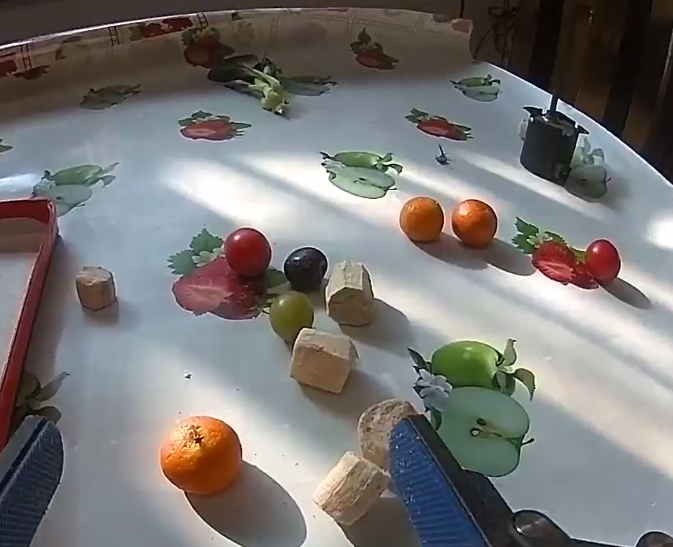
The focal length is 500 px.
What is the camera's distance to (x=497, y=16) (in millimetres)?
1465

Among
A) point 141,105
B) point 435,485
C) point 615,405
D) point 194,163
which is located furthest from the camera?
point 141,105

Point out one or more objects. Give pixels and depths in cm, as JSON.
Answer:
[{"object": "red fruit", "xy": [603, 258], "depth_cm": 35.2}, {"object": "green fruit", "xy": [291, 314], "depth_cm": 27.4}]

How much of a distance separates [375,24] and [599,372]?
66.0 centimetres

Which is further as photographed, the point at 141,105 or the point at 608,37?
the point at 608,37

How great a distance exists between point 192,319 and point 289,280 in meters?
0.07

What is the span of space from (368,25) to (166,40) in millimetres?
323

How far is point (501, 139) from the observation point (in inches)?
22.52

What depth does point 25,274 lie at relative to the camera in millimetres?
298

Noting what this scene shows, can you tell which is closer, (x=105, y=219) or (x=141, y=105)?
(x=105, y=219)

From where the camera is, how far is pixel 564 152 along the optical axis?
480mm

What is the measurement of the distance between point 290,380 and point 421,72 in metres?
0.64

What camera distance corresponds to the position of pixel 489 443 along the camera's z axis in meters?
0.24

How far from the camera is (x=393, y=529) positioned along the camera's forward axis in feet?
0.66

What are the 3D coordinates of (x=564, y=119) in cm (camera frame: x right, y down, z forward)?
(26.1, -16.8, 50.3)

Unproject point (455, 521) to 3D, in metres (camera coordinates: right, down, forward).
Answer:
(0.024, 0.044, 0.083)

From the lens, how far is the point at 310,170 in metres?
0.45

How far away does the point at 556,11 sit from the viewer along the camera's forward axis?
1.32m
